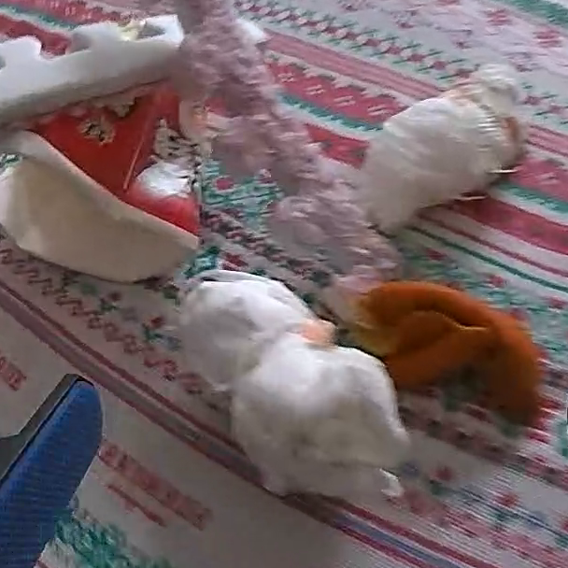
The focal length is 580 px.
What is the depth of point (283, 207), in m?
0.167
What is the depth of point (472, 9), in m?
0.282
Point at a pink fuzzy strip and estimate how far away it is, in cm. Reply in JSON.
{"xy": [246, 106], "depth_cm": 16.6}
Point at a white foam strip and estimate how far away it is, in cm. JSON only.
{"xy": [3, 87], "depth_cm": 12.7}
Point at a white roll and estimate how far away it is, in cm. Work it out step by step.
Pixel: (442, 143)
Endpoints: (417, 101), (468, 196)
Apparent size = sqrt((468 - 417)**2 + (196 - 101)**2) = 108 px
True size ~ 3.7 cm
Distance = focal length * true size / apparent size = 580 * 3.7 / 108 = 19.9 cm
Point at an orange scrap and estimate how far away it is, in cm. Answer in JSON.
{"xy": [451, 341], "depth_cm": 14.8}
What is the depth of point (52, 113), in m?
0.139
